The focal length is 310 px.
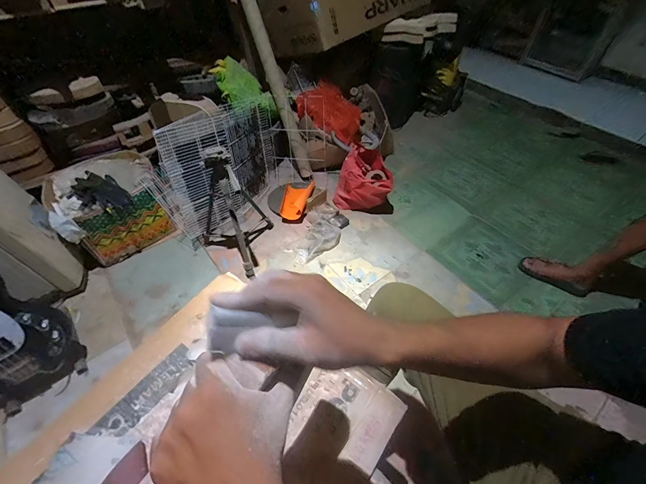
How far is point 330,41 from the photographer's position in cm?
150.6

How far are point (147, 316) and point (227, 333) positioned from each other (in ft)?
3.80

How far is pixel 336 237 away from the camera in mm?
1428

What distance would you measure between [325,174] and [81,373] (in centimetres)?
133.5

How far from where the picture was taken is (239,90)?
1.44m

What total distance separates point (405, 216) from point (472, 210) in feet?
1.20

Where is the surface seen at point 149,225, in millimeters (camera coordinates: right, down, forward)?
(-759, -71, 1347)

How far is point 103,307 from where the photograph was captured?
4.021ft

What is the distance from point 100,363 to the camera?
108.1 centimetres

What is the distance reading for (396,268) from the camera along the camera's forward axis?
136.1 centimetres

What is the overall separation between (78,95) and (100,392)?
1.19 metres

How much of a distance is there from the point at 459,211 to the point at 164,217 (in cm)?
141.9

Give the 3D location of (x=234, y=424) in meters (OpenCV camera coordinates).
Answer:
(-0.067, 0.138, 0.233)

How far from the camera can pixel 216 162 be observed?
3.406 feet

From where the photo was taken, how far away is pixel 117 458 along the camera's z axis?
1.835ft

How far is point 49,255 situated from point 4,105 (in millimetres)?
601

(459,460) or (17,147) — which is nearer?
(459,460)

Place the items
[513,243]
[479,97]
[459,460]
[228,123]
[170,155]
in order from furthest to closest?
[479,97] → [513,243] → [228,123] → [170,155] → [459,460]

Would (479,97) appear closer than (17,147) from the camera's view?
No

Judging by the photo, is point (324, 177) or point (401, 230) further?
point (324, 177)

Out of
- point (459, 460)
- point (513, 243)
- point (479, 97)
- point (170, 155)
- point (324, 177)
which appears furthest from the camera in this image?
point (479, 97)

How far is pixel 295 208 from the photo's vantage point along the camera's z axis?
151.1 centimetres

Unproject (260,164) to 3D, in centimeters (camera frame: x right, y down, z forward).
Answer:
(-31.3, -38.9, 155.4)
